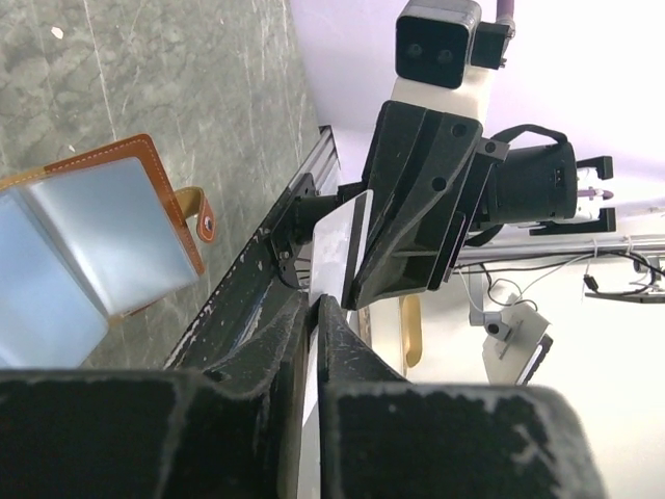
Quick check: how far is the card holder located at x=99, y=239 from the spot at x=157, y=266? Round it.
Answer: ~4 cm
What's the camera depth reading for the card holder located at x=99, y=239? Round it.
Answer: Roughly 23 cm.
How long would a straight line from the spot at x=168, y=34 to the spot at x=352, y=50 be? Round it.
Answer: 44 cm
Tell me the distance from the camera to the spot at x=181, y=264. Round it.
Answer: It's about 26 cm away.
